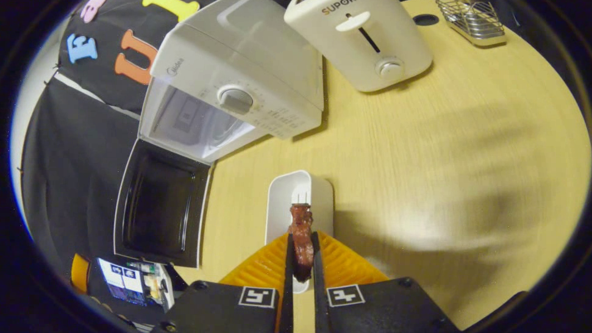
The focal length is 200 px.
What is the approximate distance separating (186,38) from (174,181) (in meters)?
0.443

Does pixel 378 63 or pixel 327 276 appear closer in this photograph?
pixel 327 276

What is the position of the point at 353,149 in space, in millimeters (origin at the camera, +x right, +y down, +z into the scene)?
(74, -25, 243)

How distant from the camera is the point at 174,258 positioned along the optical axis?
396 millimetres

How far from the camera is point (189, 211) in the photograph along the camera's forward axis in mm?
468

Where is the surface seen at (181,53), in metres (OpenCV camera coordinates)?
(-0.117, -0.128, 0.142)

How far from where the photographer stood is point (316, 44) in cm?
18.3

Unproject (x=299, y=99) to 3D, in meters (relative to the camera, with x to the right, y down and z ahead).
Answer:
(0.004, -0.098, 0.238)

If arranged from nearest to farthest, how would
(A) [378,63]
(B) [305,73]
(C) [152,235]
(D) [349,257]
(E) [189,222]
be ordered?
(D) [349,257] → (A) [378,63] → (B) [305,73] → (C) [152,235] → (E) [189,222]

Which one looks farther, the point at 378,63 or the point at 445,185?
the point at 378,63

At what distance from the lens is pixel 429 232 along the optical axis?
14.3 cm

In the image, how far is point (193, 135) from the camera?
1.646ft

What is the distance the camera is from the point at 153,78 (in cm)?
20.0

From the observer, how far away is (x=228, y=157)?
50.3 centimetres

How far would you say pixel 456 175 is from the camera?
0.462 feet

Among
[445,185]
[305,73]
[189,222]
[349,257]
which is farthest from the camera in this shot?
[189,222]

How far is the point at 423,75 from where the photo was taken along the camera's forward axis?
7.64 inches

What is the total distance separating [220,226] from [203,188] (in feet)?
0.494

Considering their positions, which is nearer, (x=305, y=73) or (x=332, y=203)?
(x=332, y=203)

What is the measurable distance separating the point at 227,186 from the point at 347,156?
1.034 feet

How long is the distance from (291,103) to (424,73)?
0.193 meters

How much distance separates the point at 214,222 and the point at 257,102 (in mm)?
370

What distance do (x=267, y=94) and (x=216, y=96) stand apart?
0.066m
